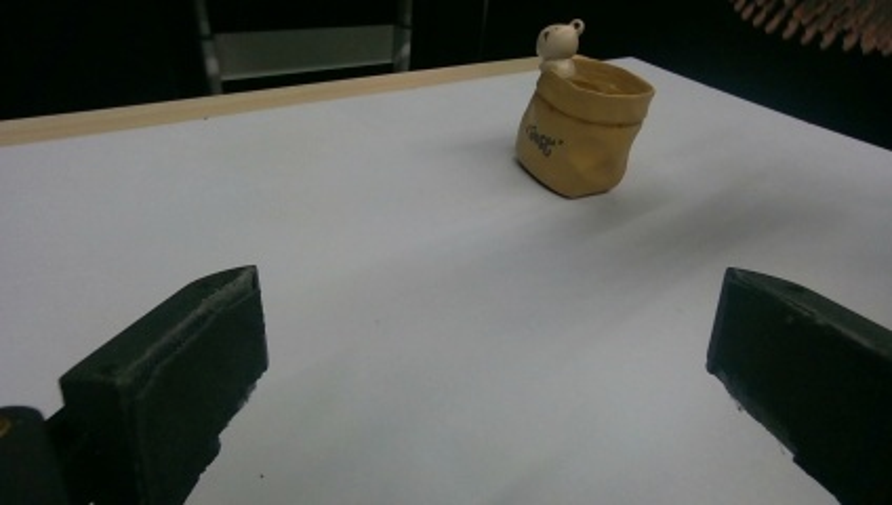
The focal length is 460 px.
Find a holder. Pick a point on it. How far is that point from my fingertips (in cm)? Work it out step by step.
Where the fingertips would meet: at (485, 283), depth ≈ 11.4 cm
Holder: at (581, 131), depth ≈ 29.9 cm
Ahead = object depth − fingertip depth = 29.9 − 11.4 = 18.5 cm
Right of the fingertips ≈ 7.9 cm
Down from the fingertips ≈ -8.7 cm
Straight-line distance = √(ahead² + right² + down²) = √(18.5² + 7.9² + (-8.7)²) = 21.9 cm
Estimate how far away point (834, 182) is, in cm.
41.2
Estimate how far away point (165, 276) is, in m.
0.226
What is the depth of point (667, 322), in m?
0.244
